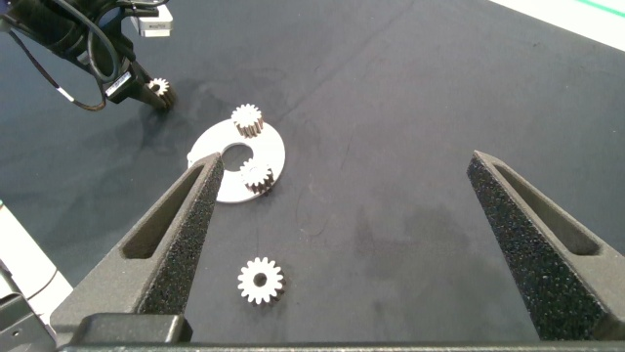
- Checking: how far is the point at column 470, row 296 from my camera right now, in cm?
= 36.0
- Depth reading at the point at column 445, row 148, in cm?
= 45.2
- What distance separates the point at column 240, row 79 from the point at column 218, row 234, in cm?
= 26.9
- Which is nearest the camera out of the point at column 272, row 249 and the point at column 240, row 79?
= point at column 272, row 249
